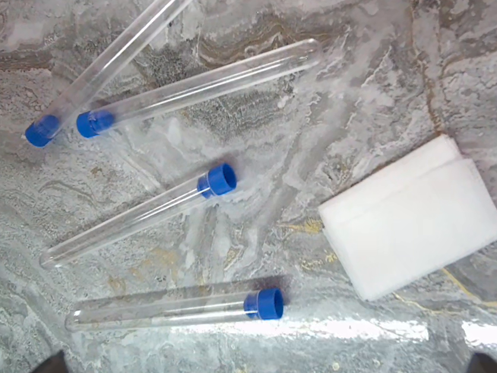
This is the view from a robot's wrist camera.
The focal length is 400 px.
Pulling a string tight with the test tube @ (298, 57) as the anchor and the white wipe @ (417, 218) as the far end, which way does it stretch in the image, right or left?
Right

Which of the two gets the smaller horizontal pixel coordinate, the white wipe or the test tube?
The test tube

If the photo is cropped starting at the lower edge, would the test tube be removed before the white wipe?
No

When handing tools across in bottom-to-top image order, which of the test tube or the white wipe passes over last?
The test tube

